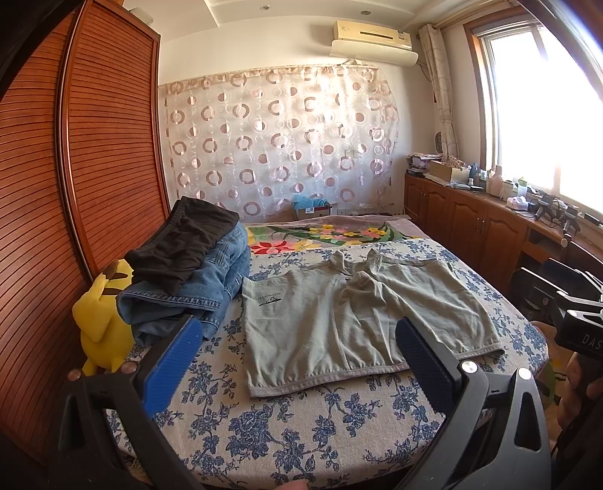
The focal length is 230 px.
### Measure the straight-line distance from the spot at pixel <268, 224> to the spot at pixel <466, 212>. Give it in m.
1.41

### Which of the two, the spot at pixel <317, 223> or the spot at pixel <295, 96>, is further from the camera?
spot at pixel <295, 96>

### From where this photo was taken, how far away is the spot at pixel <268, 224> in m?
1.47

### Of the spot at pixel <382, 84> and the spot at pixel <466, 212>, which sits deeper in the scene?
spot at pixel <382, 84>

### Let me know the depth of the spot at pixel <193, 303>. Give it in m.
0.28

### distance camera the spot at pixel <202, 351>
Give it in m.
0.29

